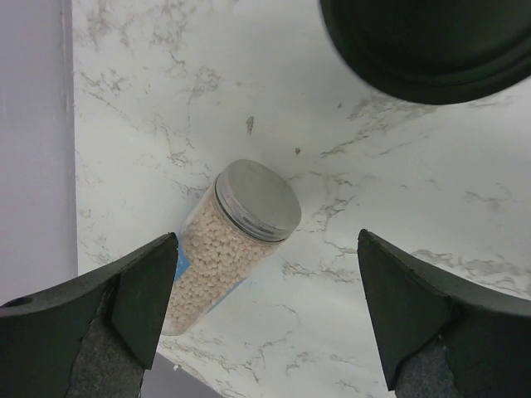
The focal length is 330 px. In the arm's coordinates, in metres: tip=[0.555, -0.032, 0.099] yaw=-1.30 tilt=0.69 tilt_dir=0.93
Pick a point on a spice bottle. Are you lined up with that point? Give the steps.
Spice bottle: pixel (247, 213)
Going straight down, the gripper lands at: (323, 189)
Error right in the picture ≈ -0.026 m
Error up in the picture ≈ -0.002 m
Picture right, in the arm's axes = (cos(yaw), sin(yaw)) = (cos(-1.30), sin(-1.30)) = (0.267, -0.964)
Picture up, in the arm's axes = (-sin(yaw), cos(yaw)) = (0.964, 0.267)
Move = error right × picture right + error up × picture up = -0.026 × (0.267, -0.964) + (-0.002) × (0.964, 0.267) = (-0.009, 0.025) m
New position = tip + move = (0.555, -0.032) + (-0.009, 0.025) = (0.546, -0.007) m
Distance to move = √((-0.009)² + 0.025²) = 0.027 m
Lined up (within 0.02 m)? 0.027 ≥ 0.02, so no
